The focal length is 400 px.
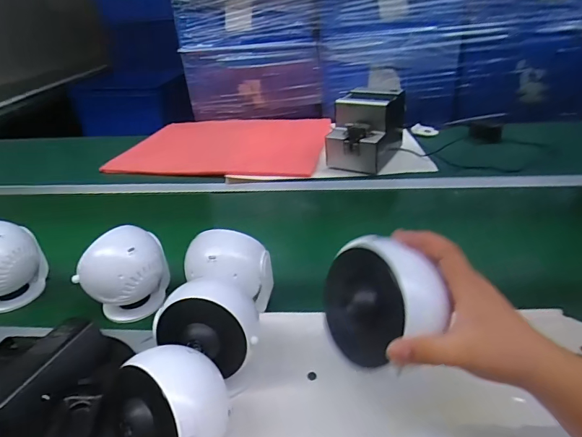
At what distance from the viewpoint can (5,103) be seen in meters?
2.241

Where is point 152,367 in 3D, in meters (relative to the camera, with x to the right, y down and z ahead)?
(-0.115, 0.124, 0.335)

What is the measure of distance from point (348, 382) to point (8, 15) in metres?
2.526

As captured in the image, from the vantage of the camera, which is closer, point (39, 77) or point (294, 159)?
point (294, 159)

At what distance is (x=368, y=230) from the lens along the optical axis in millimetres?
1205

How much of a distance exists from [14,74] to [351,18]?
2.012 metres

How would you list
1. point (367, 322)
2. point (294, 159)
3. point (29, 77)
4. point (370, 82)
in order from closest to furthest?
point (367, 322) → point (294, 159) → point (370, 82) → point (29, 77)

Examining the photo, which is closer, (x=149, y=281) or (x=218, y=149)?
(x=149, y=281)

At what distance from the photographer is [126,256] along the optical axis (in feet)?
1.699

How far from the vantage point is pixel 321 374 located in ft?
1.516

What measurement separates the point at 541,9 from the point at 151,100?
5.726 feet

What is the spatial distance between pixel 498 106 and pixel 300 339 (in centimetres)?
124.8

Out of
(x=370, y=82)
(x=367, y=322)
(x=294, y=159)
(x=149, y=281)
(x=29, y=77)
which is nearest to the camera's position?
(x=367, y=322)

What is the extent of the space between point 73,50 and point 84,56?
0.061 meters

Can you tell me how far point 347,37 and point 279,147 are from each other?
0.413m

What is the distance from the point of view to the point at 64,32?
222.5 centimetres

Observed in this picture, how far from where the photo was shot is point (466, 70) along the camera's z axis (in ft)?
4.942

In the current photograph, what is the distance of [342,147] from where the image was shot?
92.1 centimetres

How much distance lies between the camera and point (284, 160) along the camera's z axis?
3.399 feet

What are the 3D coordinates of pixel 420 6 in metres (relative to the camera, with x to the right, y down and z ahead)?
(0.362, -0.591, 1.122)

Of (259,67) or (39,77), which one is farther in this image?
(39,77)

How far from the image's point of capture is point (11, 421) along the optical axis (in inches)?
15.73

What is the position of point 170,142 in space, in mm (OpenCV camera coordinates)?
(-356, -225, 1190)
